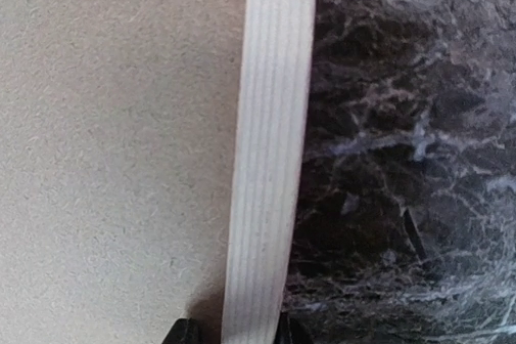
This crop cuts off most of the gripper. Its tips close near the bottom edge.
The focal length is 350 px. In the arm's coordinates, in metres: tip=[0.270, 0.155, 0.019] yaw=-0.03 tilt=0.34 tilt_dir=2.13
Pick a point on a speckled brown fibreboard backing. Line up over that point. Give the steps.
Speckled brown fibreboard backing: at (80, 41)
Going straight down, the gripper lands at: (237, 333)
Offset right in the image ~ -0.047 m
Offset up in the image ~ 0.085 m
Image right, in the arm's axes = (cos(yaw), sin(yaw)) = (cos(-0.03), sin(-0.03)) = (1.000, -0.030)
Image up, in the arm's axes = (-sin(yaw), cos(yaw)) = (0.030, 1.000)
Move = offset right * image right + offset up * image up = -0.047 * (1.000, -0.030) + 0.085 * (0.030, 1.000) = (-0.044, 0.086) m
New position = tip + move = (0.270, 0.155) + (-0.044, 0.086) = (0.226, 0.241) m
Distance to move = sqrt((-0.044)**2 + 0.086**2) = 0.097 m
Lined up to begin with (within 0.02 m)? 0.097 >= 0.02, so no
